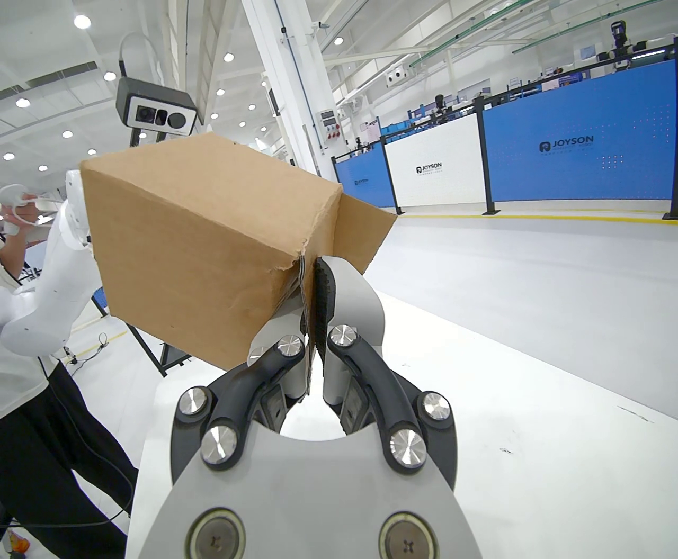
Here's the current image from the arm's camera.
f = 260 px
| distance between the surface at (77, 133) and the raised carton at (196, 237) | 659.7 centimetres |
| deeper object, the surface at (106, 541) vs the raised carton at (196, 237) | the surface at (106, 541) |
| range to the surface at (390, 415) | 6.2 centimetres |
